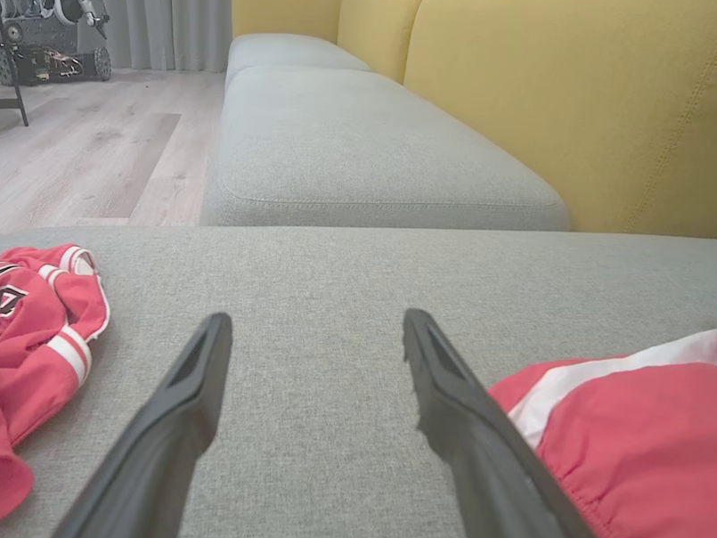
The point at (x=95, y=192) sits 130.5 centimeters from the camera.
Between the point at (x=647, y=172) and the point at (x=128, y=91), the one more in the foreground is the point at (x=647, y=172).
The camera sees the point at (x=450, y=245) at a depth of 43.7 centimeters.
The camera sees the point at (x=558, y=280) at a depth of 38.3 centimeters.
